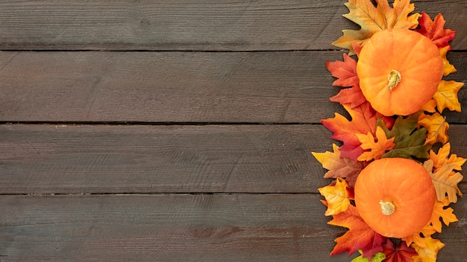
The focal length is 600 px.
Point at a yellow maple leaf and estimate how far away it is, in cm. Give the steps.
Pixel: (339, 165)
Edges: (312, 152), (357, 175)
Apparent size = √((357 − 312)² + (175 − 152)²) = 51 px
Physical size ≈ 8.5 cm
Distance from the camera = focal length × physical size / apparent size = 600 × 8.5 / 51 = 100.0 cm
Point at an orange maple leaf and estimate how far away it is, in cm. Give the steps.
Pixel: (354, 127)
Edges: (336, 139), (377, 112)
Apparent size = √((377 − 336)² + (139 − 112)²) = 49 px
Physical size ≈ 8.2 cm
Distance from the camera = focal length × physical size / apparent size = 600 × 8.2 / 49 = 100.4 cm
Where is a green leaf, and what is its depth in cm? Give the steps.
Pixel: (406, 138)
Edges: (378, 119), (426, 158)
Apparent size = √((426 − 378)² + (158 − 119)²) = 62 px
Physical size ≈ 10.1 cm
Distance from the camera = focal length × physical size / apparent size = 600 × 10.1 / 62 = 97.7 cm
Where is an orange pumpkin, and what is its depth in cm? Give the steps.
Pixel: (399, 71)
Edges: (385, 114), (412, 30)
Apparent size = √((412 − 385)² + (114 − 30)²) = 88 px
Physical size ≈ 13.6 cm
Distance from the camera = focal length × physical size / apparent size = 600 × 13.6 / 88 = 92.7 cm
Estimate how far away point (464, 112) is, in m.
1.012
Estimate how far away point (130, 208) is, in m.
1.031
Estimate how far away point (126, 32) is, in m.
1.007
